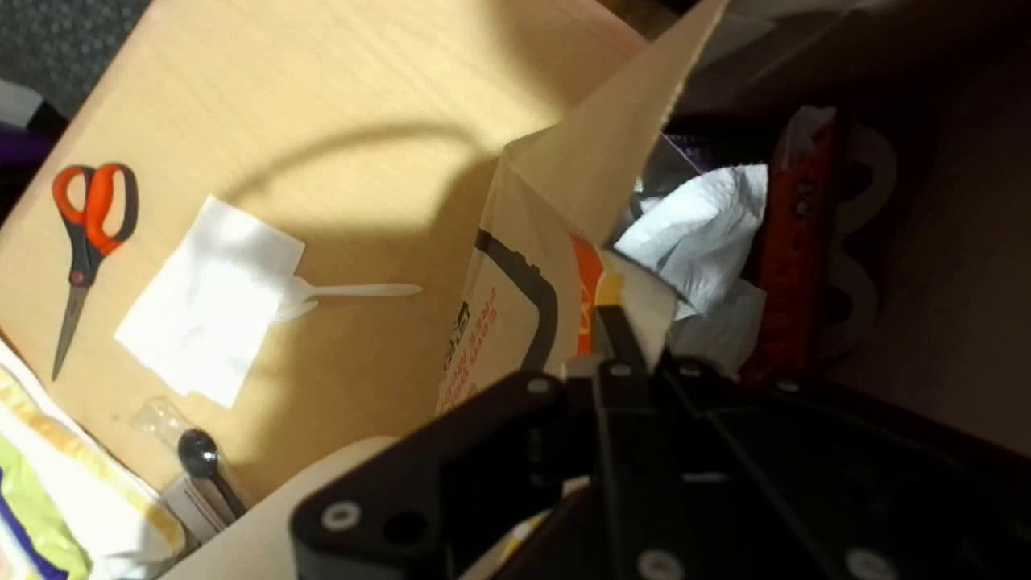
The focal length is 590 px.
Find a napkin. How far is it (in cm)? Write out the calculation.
Pixel: (214, 299)
Opposite edges: (166, 382), (250, 215)
Apparent span = sqrt((250 - 166)**2 + (382 - 215)**2) = 187 px
True span ~ 17.6 cm
Distance from the camera = focal length * true span / apparent span = 590 * 17.6 / 187 = 55.5 cm
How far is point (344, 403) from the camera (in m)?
0.53
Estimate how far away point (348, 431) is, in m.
0.53
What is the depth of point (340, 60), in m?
0.51
